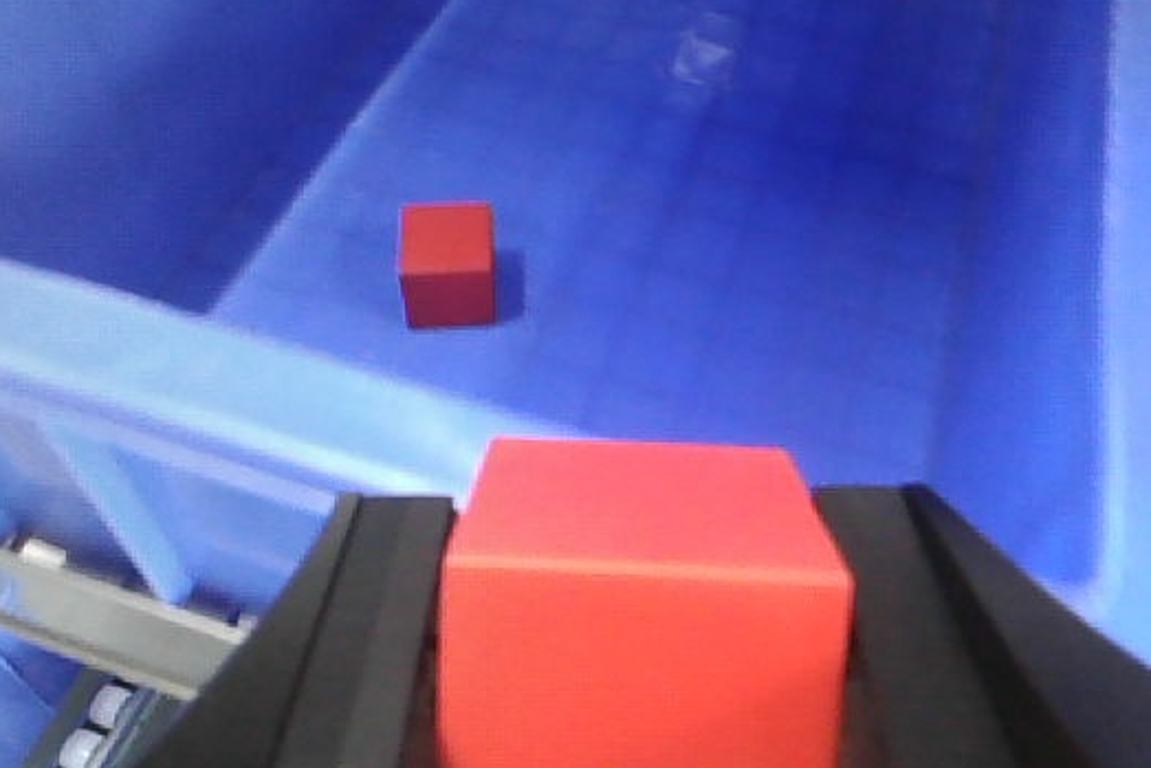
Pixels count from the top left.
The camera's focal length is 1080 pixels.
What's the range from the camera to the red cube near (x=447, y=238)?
16.4 in
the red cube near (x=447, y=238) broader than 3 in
no
